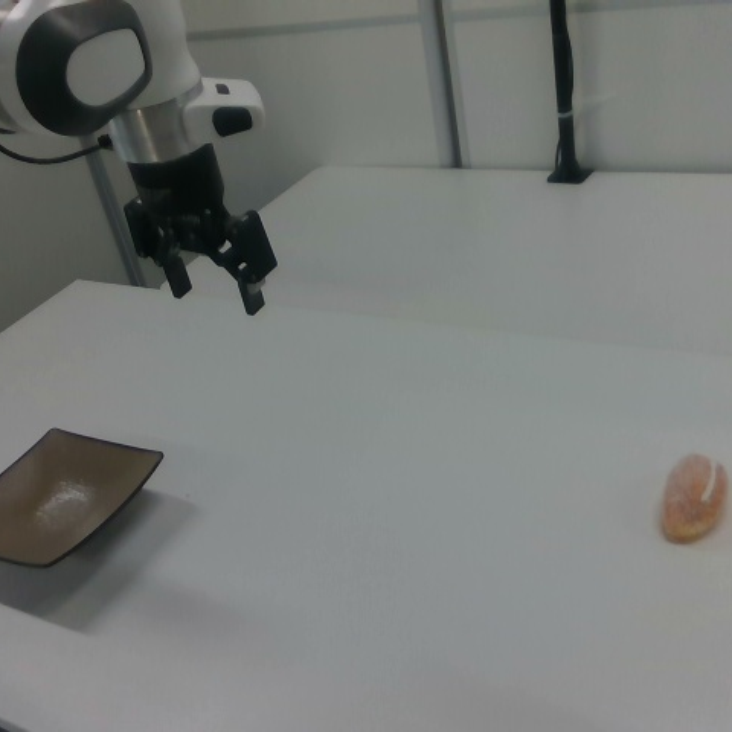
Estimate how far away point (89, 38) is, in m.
0.643
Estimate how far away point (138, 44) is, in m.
0.681
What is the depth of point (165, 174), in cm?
77.7
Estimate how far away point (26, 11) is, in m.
0.640
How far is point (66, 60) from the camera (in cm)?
63.6
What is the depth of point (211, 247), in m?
0.831
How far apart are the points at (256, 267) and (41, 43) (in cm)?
26.5
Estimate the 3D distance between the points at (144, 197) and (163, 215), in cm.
2.3
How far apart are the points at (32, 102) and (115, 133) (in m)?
0.120
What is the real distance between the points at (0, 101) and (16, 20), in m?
0.056
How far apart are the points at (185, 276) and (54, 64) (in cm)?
30.9
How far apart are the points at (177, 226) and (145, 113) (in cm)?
13.0
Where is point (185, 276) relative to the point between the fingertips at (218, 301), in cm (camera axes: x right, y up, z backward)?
-3.6, 2.5, -1.5
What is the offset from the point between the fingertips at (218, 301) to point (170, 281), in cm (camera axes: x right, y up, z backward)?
-4.8, 1.9, -0.1
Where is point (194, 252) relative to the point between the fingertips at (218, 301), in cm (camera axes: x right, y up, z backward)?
-1.5, 4.2, 4.6
